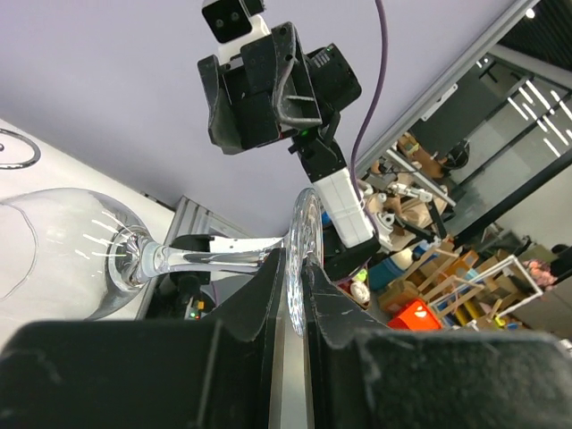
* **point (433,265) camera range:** 340 centimeters
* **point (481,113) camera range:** 90 centimeters
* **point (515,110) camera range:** 510 centimeters
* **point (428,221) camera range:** 164 centimeters
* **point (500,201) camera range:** 490 centimeters
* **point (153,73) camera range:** 72 centimeters
